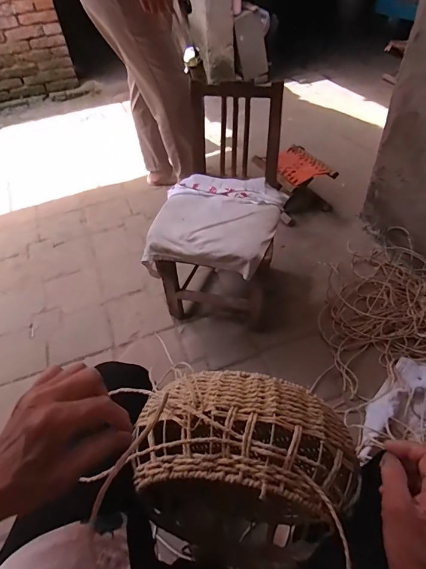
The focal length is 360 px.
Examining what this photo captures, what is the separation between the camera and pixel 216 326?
1158 mm

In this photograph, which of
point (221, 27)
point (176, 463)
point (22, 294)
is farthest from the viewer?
point (221, 27)

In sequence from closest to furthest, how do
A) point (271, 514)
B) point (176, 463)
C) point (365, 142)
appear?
point (176, 463) < point (271, 514) < point (365, 142)

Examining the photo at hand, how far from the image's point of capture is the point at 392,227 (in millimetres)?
1298

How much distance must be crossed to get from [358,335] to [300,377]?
0.848 ft

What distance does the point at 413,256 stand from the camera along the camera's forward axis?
120.9 cm

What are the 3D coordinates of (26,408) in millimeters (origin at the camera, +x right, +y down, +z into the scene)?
(-149, 99, 283)

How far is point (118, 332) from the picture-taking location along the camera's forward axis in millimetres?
1159

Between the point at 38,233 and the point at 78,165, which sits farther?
the point at 78,165

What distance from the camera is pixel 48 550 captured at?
364 millimetres

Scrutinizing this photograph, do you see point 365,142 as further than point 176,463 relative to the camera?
Yes

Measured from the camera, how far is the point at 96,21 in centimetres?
120.5

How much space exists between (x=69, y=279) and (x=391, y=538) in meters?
1.263

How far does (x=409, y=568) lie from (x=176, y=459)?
0.229m

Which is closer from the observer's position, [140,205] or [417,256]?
[417,256]

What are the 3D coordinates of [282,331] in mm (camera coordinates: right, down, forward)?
(216, 147, 1111)

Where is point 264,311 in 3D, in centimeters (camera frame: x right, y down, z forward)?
(17.3, 9.1, 118.6)

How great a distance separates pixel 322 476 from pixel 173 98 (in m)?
1.323

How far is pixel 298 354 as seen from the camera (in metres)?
1.026

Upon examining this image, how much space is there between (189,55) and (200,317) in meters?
1.206

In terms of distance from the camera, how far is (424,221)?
1151 millimetres

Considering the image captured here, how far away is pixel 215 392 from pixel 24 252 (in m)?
1.405

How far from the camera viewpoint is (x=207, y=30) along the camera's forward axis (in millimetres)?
2312
